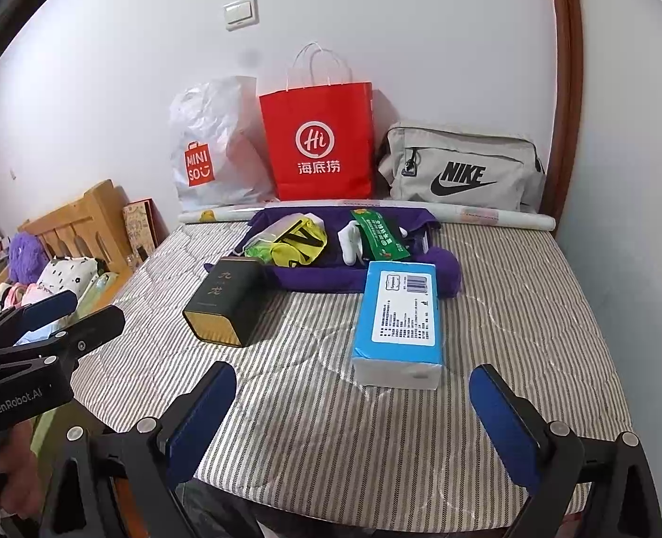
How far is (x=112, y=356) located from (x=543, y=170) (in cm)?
103.5

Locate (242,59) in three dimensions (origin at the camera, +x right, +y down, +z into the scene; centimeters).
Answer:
(-23.8, -53.9, 58.1)

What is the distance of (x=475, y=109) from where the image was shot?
1.853 feet

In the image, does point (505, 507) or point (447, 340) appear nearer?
point (505, 507)

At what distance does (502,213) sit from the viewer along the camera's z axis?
1.688ft

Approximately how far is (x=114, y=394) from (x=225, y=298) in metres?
0.24

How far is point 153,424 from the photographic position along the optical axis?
67mm

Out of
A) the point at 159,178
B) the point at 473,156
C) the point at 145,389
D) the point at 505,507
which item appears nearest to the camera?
the point at 505,507

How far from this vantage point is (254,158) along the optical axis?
64.1 centimetres

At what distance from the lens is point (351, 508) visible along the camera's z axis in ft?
0.66

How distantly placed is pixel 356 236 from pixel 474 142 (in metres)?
0.34

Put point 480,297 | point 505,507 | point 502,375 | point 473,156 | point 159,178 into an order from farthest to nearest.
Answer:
point 159,178
point 473,156
point 480,297
point 502,375
point 505,507

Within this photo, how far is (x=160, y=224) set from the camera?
95.1 centimetres

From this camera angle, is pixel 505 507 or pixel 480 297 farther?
pixel 480 297

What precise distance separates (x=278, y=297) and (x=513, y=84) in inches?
28.18

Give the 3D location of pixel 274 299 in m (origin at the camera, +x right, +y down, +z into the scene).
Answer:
(-0.087, 0.046, 0.438)

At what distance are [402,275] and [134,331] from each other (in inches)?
17.45

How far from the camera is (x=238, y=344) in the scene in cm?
36.2

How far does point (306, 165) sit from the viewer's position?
24.65 inches

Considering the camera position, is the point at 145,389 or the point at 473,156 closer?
the point at 145,389

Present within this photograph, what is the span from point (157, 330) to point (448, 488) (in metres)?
0.46

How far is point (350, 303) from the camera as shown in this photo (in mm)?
413

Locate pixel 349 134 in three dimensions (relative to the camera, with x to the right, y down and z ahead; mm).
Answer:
(34, -282, 565)
